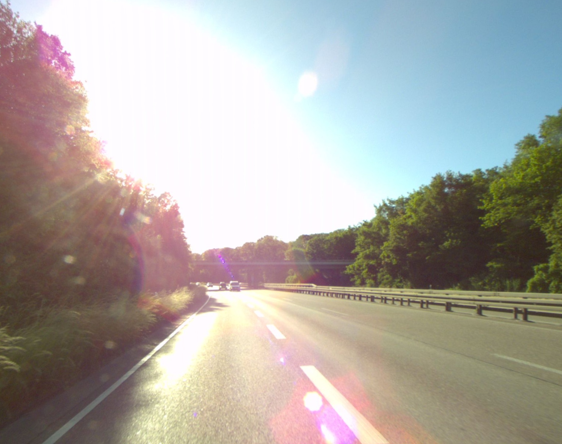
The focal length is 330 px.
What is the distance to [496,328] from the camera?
35.0 feet

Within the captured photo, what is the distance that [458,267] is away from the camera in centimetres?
4162

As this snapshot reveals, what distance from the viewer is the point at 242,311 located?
58.5 ft

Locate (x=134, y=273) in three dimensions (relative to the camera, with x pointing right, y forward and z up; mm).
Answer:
(-10276, 21951, -3567)

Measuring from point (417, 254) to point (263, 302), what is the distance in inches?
1150

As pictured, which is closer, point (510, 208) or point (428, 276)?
point (510, 208)

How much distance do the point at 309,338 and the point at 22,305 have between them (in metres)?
9.28

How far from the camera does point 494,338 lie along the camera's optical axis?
897cm

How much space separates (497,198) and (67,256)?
145ft

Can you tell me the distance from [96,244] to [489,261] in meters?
43.7

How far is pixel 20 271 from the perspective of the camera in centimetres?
1034

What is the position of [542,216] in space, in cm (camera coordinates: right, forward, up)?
(2194, 3231, 3)

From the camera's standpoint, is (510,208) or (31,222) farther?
(510,208)

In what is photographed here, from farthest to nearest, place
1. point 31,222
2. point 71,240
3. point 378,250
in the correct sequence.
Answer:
1. point 378,250
2. point 71,240
3. point 31,222

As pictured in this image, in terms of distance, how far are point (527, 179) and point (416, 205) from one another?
16487mm

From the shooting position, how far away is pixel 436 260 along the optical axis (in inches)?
1811

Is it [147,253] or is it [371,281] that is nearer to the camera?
[147,253]

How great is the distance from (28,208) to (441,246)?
42.0 m

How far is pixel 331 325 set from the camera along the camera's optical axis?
464 inches

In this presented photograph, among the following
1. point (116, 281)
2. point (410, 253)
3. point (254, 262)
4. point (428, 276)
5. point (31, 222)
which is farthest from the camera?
point (254, 262)

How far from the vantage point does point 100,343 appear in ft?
20.1

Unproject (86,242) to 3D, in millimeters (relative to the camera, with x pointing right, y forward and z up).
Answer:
(-10976, 17615, -1094)

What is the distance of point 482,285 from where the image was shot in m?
37.0
